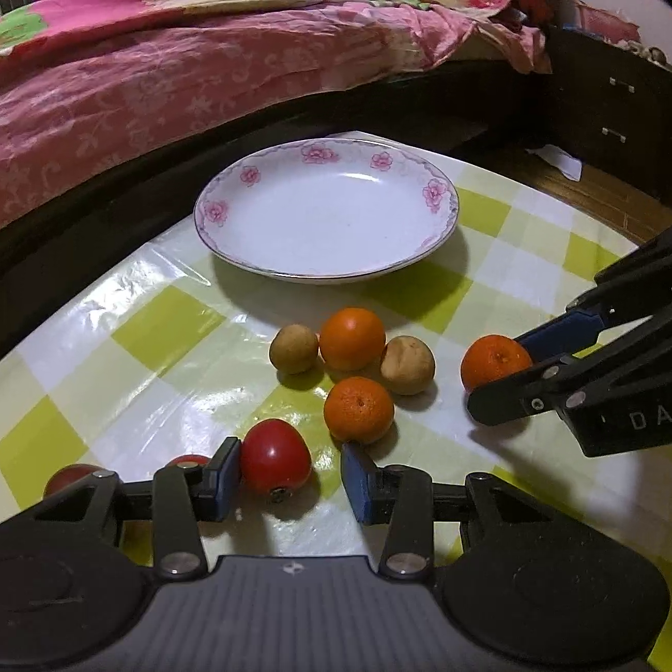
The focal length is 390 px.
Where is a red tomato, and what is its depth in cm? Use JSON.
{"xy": [276, 460], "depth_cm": 14.4}
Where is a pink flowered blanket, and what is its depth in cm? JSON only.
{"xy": [210, 75], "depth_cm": 25.5}
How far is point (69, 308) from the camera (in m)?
0.243
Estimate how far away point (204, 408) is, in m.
0.193
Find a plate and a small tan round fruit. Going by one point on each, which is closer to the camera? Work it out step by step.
Plate: pixel (321, 211), depth ≈ 27.6 cm
Small tan round fruit: pixel (408, 362), depth ≈ 17.2 cm
Compare the depths: 17.2 < 27.6
Closer: small tan round fruit
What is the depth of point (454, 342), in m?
0.201
